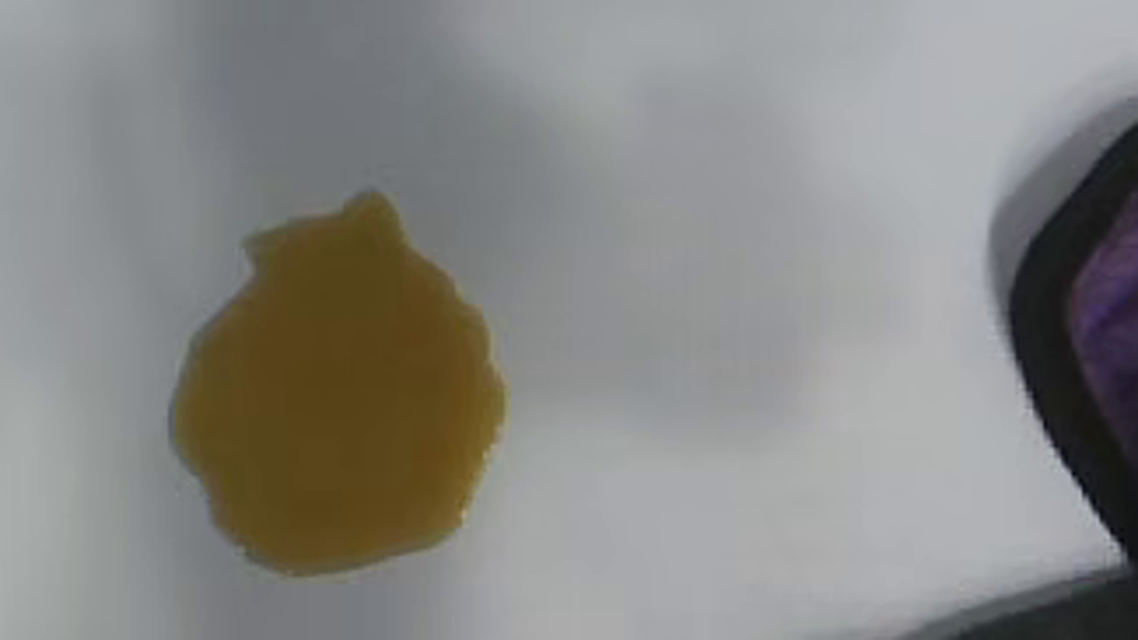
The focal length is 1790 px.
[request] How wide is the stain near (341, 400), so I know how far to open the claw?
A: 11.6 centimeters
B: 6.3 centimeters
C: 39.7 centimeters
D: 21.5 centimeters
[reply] B
